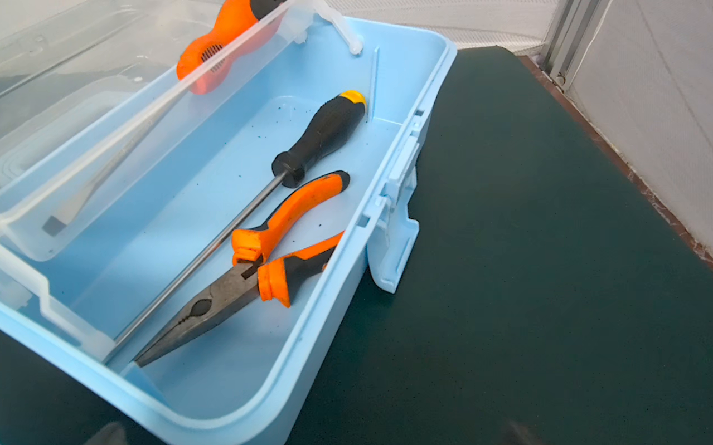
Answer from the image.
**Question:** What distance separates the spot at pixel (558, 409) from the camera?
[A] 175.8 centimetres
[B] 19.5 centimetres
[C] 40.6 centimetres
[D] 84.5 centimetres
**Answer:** B

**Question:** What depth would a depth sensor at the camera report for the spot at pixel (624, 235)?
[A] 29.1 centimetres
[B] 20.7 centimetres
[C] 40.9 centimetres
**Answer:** A

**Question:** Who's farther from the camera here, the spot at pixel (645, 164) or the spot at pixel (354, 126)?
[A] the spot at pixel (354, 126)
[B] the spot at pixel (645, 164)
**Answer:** B

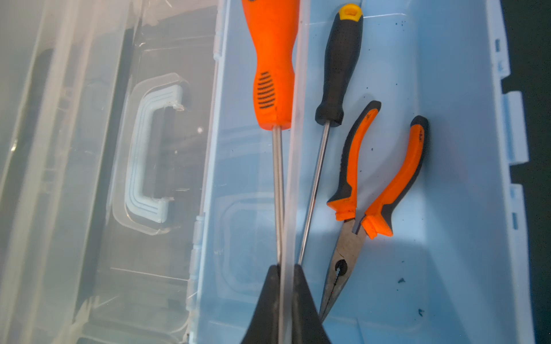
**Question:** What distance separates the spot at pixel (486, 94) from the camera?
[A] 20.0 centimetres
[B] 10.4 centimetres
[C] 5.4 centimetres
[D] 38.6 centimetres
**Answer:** B

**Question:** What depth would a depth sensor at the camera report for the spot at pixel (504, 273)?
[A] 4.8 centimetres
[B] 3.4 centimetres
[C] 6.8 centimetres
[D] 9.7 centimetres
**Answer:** D

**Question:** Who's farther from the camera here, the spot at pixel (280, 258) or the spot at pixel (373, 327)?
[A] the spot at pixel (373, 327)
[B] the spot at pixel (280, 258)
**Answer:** A

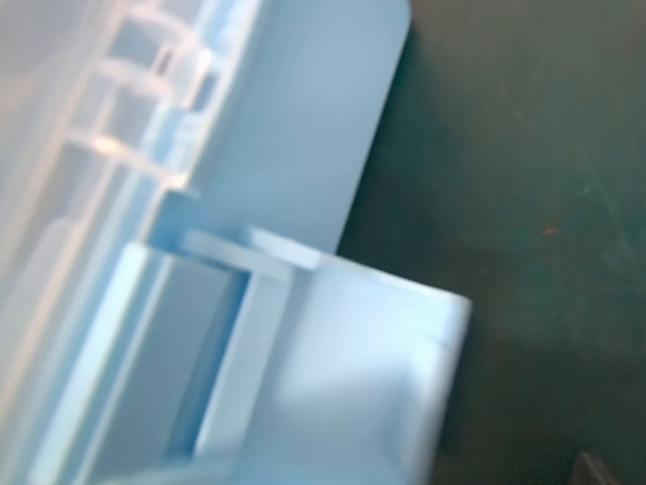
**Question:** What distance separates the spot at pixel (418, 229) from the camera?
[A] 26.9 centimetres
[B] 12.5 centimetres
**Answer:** B

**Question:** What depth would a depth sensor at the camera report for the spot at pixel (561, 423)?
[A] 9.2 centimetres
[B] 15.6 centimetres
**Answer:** A

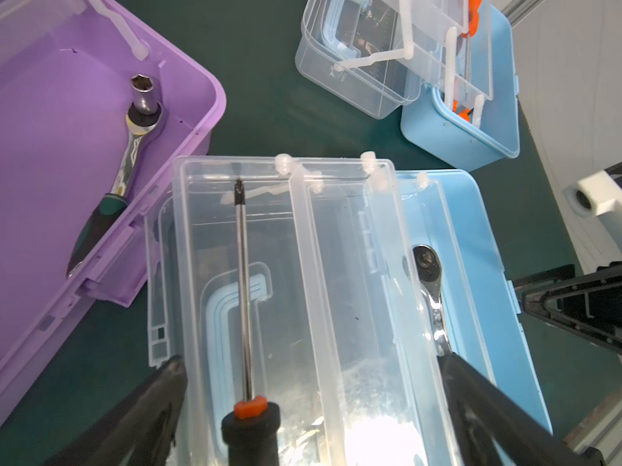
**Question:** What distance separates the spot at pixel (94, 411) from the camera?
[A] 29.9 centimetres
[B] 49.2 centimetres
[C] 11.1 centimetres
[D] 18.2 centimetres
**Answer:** D

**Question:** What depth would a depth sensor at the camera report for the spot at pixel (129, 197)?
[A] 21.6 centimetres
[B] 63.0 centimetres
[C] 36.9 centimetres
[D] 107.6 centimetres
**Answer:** A

